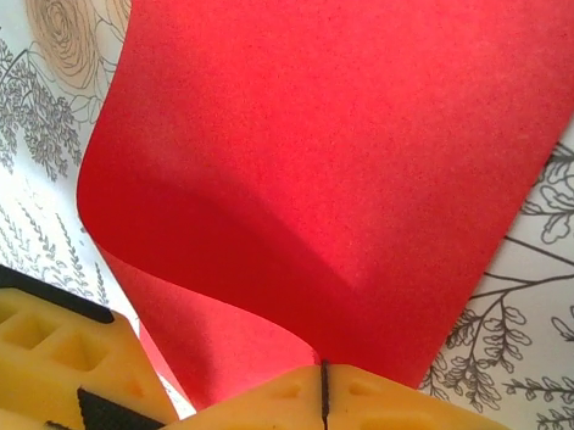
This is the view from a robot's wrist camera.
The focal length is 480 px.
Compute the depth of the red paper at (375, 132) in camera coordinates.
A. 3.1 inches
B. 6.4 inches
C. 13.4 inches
A
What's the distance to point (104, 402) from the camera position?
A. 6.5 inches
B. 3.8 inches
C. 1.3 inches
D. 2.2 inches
B
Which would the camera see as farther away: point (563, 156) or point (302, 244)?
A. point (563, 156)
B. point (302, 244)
B
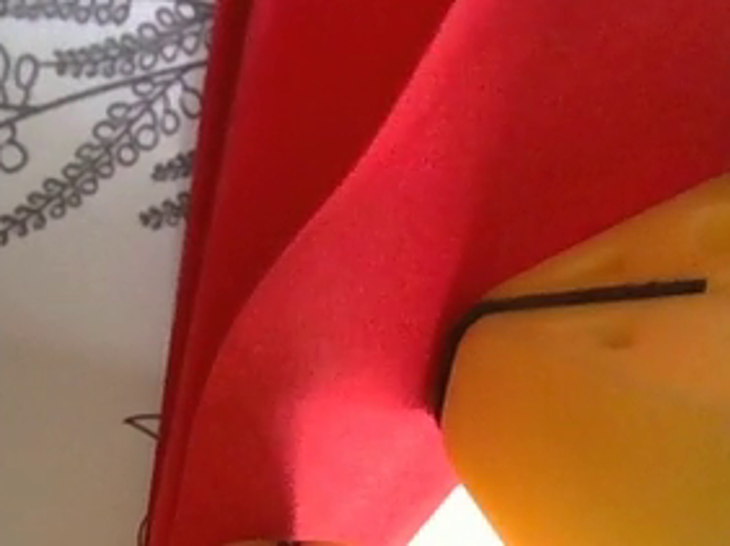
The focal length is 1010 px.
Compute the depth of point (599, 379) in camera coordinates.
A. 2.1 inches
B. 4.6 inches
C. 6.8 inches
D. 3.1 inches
D
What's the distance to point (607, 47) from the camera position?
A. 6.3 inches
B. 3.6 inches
B
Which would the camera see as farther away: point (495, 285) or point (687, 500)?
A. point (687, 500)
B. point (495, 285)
B
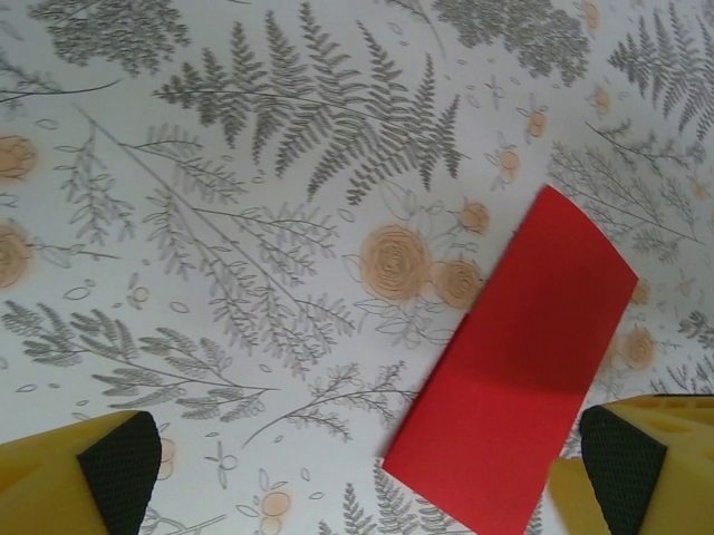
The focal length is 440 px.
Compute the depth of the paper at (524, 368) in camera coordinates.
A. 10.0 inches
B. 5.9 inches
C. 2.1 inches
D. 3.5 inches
A
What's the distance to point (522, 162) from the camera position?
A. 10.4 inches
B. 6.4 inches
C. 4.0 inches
A
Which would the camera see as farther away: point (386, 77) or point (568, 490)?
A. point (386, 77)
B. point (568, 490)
A
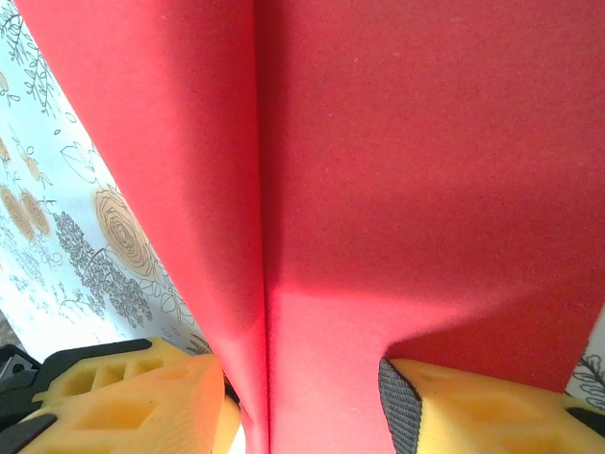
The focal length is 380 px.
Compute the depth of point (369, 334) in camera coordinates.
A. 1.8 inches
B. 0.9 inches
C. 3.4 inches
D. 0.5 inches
C
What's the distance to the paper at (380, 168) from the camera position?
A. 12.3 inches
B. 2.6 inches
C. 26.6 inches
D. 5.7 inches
B
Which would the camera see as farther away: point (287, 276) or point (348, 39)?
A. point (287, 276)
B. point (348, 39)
A
